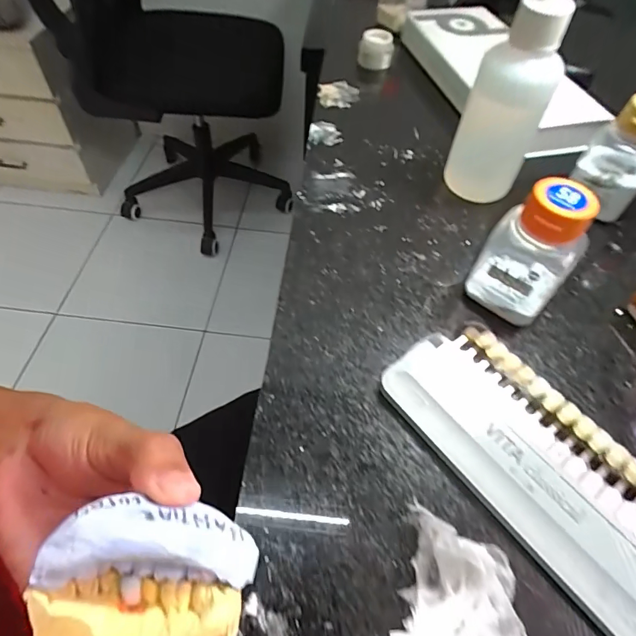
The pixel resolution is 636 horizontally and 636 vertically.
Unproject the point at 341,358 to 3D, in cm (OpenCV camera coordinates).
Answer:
(1.2, 2.1, 22.6)

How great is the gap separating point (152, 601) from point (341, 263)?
0.188m

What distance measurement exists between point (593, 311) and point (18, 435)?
0.319 m

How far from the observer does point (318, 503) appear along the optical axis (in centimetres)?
18.4

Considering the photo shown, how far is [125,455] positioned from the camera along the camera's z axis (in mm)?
164

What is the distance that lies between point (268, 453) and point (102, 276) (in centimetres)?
157.6

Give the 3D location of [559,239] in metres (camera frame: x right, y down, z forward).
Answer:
(0.114, -0.037, 0.203)

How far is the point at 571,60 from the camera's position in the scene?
40.0 centimetres

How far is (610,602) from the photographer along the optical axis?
16.3 centimetres

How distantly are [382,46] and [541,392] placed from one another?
0.359 meters

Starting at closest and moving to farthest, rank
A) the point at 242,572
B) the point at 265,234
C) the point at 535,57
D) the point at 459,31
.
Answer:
the point at 242,572
the point at 535,57
the point at 459,31
the point at 265,234

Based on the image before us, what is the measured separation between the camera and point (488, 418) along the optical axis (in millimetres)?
206

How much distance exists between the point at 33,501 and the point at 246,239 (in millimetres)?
1253

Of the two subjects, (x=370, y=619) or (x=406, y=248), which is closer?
(x=370, y=619)

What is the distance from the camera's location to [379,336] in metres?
0.235

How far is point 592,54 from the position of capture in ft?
1.313

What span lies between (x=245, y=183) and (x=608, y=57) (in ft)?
3.652

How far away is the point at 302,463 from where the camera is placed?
19.3 centimetres

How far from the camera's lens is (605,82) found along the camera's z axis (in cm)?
43.6

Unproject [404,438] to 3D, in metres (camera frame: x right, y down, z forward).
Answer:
(0.041, 0.057, 0.202)

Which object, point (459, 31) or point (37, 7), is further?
point (37, 7)

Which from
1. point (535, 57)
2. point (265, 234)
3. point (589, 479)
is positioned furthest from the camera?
point (265, 234)
